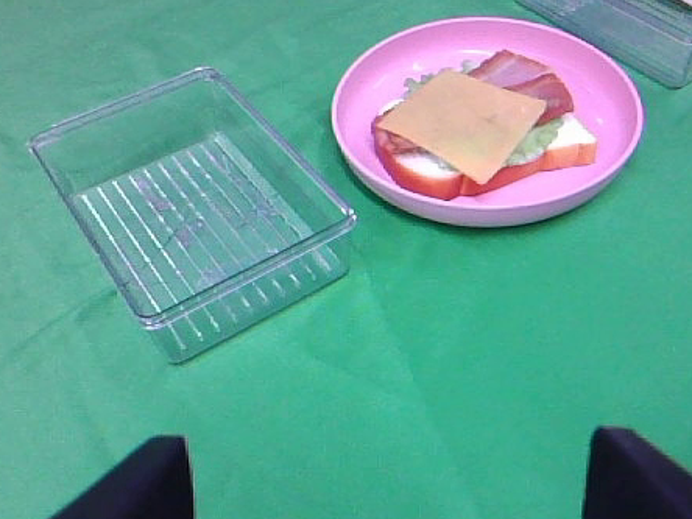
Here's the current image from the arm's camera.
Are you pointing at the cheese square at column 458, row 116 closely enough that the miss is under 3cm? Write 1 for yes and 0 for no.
0

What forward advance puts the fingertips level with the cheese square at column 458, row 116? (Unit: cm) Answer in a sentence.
The fingertips would draw even with the cheese square at column 458, row 116 after a forward move of 42.1cm.

